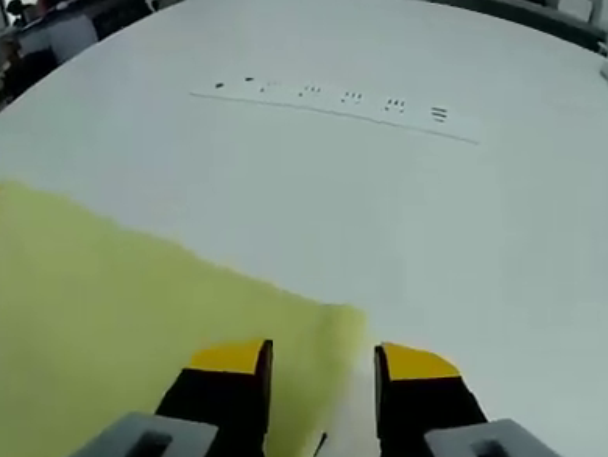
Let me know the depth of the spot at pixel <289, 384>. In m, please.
The spot at pixel <289, 384> is at a depth of 0.134 metres.
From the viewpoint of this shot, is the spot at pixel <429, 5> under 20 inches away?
no
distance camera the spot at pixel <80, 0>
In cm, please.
The range from the camera to the spot at pixel <80, 0> is 155.7 centimetres.
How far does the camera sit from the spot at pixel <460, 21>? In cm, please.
Looking through the camera, the spot at pixel <460, 21> is about 51.6 centimetres away.
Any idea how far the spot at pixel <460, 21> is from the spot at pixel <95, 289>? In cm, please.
As the crow flies, the spot at pixel <460, 21> to the spot at pixel <95, 289> is 72.5 centimetres.
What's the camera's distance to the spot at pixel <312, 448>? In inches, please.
The camera sees the spot at pixel <312, 448> at a depth of 4.5 inches.
